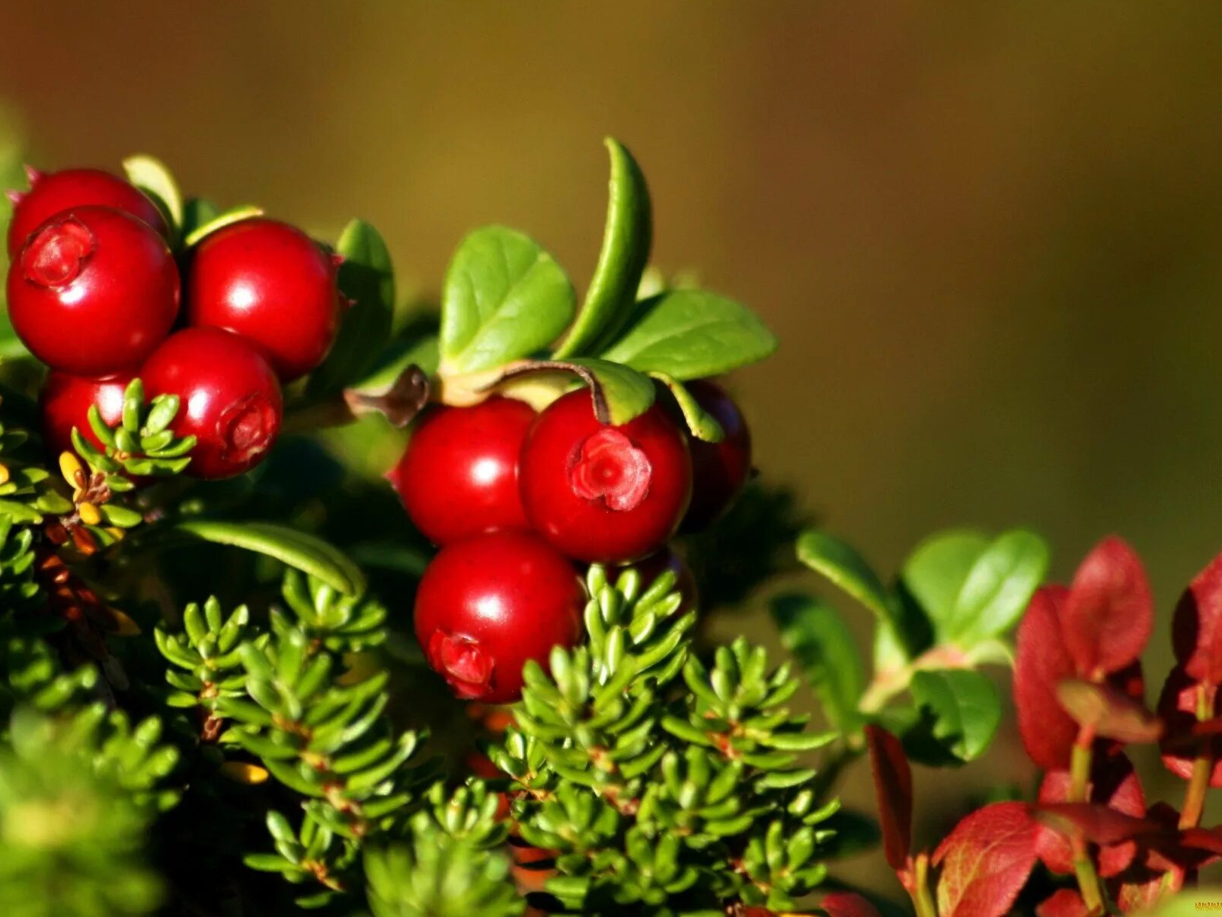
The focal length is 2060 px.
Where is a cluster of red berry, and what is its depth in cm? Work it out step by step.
Position in the image: (551, 521)
Opposite edges: (416, 605), (734, 404)
Size in pixels = √((734 − 416)² + (605 − 404)²) = 376 px
Actual size ≈ 1.7 cm
Depth = focal length × actual size ÷ size in pixels = 2060 × 1.7 ÷ 376 = 9.3 cm
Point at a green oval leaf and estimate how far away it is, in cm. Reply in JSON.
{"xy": [615, 258], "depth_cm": 9.9}
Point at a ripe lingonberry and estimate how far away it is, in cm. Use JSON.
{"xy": [494, 610], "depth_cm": 9.4}
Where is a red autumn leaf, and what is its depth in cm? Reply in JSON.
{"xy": [1043, 680], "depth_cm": 9.1}
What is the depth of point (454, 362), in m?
0.10
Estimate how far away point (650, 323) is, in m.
0.10
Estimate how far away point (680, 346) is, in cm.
10.0
